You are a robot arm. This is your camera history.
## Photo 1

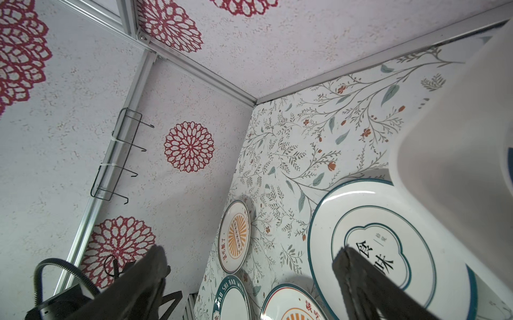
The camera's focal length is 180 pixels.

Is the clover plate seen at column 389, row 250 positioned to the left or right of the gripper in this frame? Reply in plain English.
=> That's right.
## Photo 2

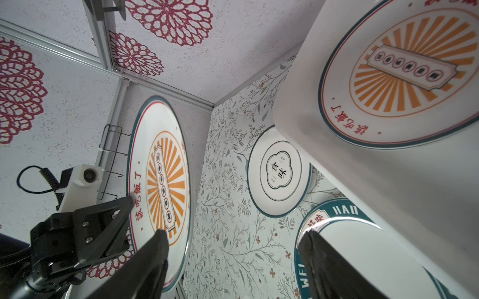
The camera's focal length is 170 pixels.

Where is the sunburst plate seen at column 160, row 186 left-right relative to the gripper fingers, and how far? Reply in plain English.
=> I'd say 9.0 cm to the left.
